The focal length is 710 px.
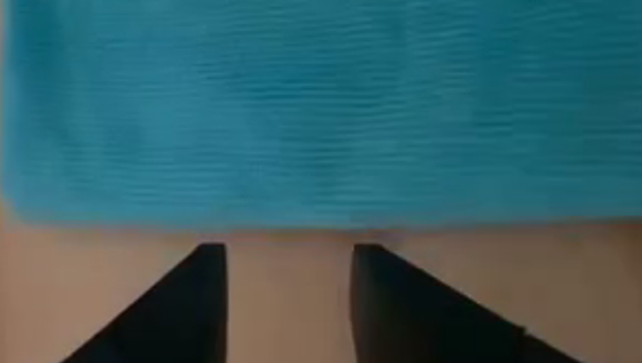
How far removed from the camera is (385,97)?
17.4 cm

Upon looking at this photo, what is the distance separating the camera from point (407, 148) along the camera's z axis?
17.2 cm

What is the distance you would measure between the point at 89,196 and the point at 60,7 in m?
0.060

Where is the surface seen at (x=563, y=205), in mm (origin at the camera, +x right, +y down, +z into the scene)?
(52, 5, 161)

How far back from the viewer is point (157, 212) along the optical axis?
0.656 feet

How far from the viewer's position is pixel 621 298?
0.554 ft

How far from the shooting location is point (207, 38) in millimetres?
191

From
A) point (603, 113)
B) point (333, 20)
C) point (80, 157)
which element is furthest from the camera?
point (80, 157)

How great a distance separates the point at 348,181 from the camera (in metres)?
0.179

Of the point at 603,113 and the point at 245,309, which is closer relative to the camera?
the point at 603,113

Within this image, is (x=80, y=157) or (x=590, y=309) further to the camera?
(x=80, y=157)

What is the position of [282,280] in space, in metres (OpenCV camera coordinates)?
(-0.011, 0.027, 0.196)

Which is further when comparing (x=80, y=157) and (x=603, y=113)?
(x=80, y=157)

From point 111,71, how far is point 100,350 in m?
0.149

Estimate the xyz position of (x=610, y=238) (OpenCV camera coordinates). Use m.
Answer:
(0.065, 0.013, 0.171)

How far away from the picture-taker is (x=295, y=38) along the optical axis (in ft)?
0.598

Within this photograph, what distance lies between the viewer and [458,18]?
16.6 cm

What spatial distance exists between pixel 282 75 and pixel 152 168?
0.047 meters

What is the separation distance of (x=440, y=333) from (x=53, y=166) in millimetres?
163

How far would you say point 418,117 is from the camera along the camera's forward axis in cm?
17.1

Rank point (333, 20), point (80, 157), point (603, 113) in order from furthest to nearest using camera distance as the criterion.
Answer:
point (80, 157) → point (333, 20) → point (603, 113)

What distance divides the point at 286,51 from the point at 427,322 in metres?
0.115
